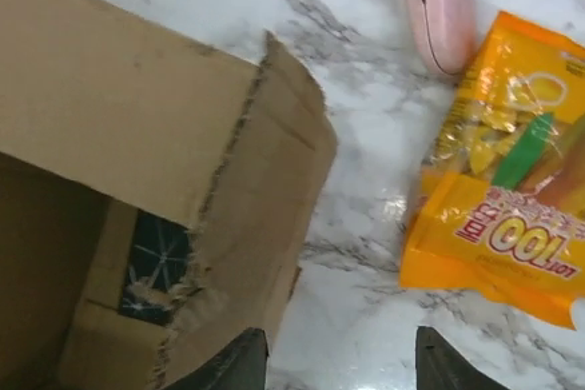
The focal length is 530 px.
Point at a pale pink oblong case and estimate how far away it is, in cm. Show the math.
Location: (445, 28)
Opposite edges: (409, 11), (474, 7)
Size in pixels = sqrt((474 - 409)^2 + (11 - 7)^2) = 65 px
True size ≈ 4.8 cm
Depth = focal length * true size / size in pixels = 530 * 4.8 / 65 = 39.1 cm
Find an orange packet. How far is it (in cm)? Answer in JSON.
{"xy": [534, 166], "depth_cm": 31.9}
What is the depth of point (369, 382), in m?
0.41
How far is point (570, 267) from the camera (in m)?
0.33
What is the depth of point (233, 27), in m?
0.39
